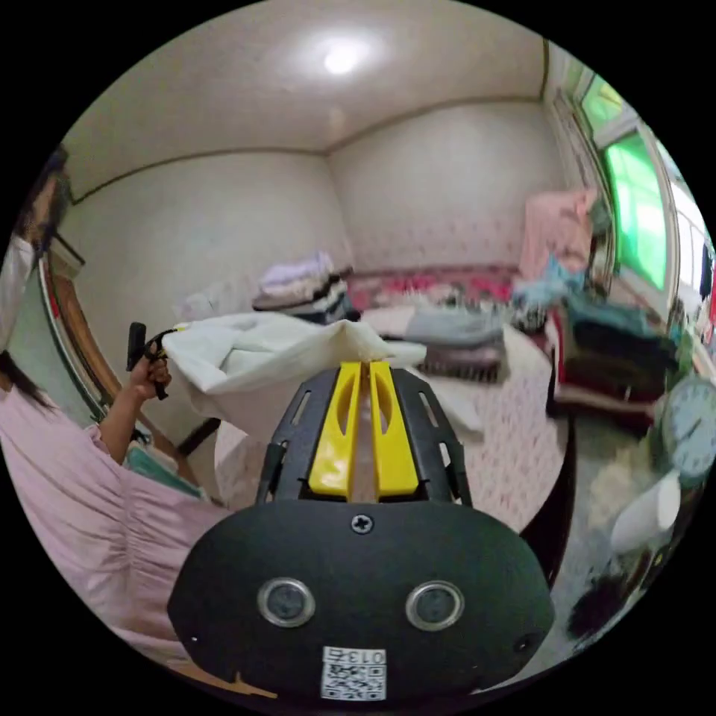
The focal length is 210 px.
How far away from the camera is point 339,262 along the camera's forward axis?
126.67 inches

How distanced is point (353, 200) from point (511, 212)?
234.1 cm

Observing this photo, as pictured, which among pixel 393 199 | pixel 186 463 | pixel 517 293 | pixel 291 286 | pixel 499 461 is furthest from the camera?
pixel 393 199

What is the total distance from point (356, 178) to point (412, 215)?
43.37 inches

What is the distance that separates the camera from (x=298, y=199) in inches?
95.31

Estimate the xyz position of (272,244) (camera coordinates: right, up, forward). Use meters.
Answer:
(-1.127, 1.583, 2.379)

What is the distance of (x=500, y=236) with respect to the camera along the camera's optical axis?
2.041m

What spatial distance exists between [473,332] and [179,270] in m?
2.714

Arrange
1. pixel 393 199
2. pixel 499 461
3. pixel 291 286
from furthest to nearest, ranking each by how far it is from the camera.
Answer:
pixel 393 199, pixel 291 286, pixel 499 461

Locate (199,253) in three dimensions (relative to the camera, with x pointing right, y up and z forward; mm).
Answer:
(-1777, 1244, 1760)

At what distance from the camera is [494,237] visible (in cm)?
208.9

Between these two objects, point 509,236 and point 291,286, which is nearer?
point 291,286

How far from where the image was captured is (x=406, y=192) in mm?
2319

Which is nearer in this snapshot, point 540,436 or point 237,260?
point 540,436

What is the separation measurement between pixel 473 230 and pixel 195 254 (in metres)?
3.408

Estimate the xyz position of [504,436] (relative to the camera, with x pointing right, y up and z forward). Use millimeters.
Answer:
(431, -212, 507)

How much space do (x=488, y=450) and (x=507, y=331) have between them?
2.318 feet

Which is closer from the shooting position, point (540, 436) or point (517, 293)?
point (540, 436)

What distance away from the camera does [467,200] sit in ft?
6.526

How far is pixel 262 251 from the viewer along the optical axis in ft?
7.612

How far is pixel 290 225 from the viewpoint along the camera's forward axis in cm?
247.6

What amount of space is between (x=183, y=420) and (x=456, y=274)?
3.764 meters

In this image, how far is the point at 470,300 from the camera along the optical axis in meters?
1.498
